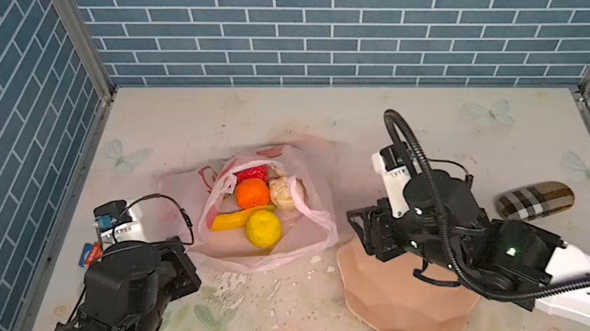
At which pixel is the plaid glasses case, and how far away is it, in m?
(533, 200), 0.992 m
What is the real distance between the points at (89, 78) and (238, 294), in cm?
65.9
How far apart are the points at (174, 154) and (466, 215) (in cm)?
74.2
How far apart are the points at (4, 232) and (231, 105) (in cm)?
52.6
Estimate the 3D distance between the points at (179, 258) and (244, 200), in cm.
37.0
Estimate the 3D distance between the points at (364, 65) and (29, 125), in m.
0.718
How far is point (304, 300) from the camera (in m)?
0.902
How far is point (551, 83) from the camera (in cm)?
127.6
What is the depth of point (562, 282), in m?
0.497
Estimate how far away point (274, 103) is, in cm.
121.2
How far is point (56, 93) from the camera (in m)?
1.058
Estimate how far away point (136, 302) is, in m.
0.511
